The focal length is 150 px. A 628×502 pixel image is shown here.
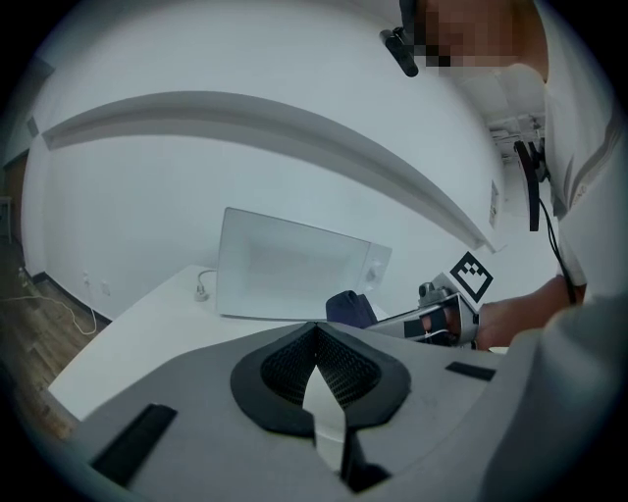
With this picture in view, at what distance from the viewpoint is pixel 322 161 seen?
68.6 cm

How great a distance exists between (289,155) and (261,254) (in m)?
0.576

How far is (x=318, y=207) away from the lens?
2.381 feet

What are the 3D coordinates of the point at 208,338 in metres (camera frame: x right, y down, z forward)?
(-0.219, 0.184, 0.240)

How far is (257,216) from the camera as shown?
280 mm

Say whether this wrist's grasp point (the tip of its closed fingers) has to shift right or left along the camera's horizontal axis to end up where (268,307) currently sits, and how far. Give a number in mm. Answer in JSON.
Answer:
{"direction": "left", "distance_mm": 121}

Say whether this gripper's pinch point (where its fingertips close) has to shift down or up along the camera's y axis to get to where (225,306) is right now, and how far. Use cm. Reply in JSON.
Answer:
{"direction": "down", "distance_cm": 8.0}

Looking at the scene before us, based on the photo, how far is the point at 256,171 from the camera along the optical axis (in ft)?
2.023

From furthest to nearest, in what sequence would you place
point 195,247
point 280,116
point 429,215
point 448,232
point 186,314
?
1. point 448,232
2. point 429,215
3. point 195,247
4. point 280,116
5. point 186,314

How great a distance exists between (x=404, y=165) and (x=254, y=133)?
0.785 metres

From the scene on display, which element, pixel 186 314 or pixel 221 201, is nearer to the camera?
pixel 186 314

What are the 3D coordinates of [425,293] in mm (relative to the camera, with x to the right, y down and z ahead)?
(166, 66, 188)

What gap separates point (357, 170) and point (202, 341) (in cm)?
93.2

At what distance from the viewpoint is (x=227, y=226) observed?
0.875 feet

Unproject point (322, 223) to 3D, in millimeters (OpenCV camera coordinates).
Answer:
(39, -136, 747)

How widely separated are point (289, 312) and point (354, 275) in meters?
0.201

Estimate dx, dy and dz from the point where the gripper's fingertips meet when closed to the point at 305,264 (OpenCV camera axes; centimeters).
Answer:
(-2.9, -1.9, 23.4)

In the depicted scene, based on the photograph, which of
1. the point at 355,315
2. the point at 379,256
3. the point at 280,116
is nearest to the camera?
the point at 355,315

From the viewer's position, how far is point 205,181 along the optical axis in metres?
0.561

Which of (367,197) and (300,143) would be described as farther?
(367,197)

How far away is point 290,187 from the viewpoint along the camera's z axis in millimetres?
673

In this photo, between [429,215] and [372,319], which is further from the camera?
[429,215]

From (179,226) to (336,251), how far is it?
74.2 centimetres

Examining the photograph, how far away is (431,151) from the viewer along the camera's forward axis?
679 mm

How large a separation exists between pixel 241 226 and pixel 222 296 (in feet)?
0.548

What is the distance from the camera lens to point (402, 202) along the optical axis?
2.830 ft

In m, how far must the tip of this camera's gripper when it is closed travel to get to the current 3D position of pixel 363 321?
0.096
